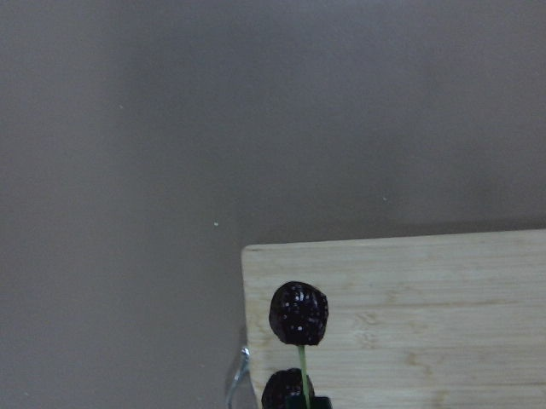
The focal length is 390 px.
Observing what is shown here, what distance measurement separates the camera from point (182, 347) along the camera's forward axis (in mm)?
270

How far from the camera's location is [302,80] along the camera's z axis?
258 millimetres

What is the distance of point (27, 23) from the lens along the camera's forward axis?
27.7cm

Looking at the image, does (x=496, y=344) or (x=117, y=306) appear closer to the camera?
(x=496, y=344)

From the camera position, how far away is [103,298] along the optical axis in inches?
10.84

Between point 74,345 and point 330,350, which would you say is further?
point 74,345

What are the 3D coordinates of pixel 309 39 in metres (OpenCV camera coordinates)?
(0.023, -0.107, 0.257)

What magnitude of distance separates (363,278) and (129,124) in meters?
0.186

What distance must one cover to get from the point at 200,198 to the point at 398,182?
0.131 metres

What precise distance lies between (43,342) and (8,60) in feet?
0.665

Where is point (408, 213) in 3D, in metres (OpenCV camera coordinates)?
(0.086, 0.007, 0.253)

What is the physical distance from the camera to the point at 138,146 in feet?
0.886

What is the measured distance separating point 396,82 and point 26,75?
10.02 inches

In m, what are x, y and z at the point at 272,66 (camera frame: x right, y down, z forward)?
(-0.001, -0.091, 0.260)

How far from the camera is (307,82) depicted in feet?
0.846

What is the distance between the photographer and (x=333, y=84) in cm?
25.6

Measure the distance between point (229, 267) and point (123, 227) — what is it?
79 millimetres

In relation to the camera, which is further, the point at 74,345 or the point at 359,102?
the point at 74,345

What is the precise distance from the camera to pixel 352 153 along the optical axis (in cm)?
25.6

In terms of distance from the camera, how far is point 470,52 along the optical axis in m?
0.247

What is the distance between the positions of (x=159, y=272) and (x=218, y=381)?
0.276ft
